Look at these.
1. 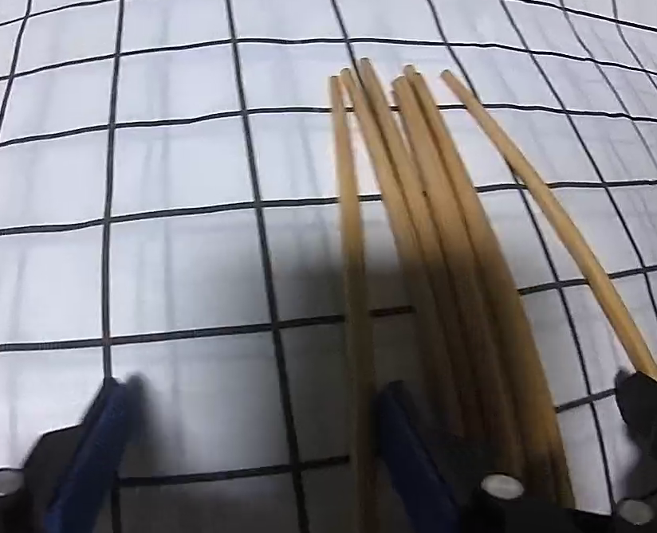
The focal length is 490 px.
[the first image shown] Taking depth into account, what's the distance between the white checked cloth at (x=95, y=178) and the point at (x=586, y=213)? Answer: Around 17.9cm.
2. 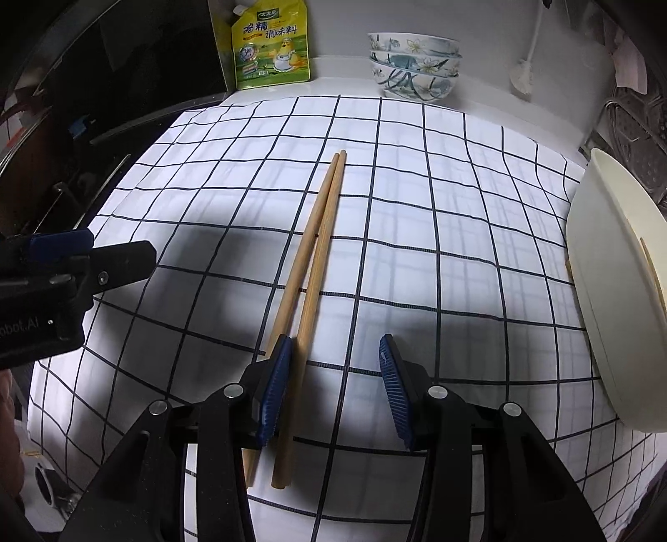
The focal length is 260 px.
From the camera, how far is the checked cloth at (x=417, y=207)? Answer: Around 17.2cm.
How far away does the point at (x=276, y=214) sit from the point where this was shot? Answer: Around 17.0cm.
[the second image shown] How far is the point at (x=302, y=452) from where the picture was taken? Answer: Around 10.2cm.
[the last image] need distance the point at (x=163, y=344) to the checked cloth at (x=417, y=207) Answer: Around 19.1cm.
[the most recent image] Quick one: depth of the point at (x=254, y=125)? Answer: Around 22.9cm.
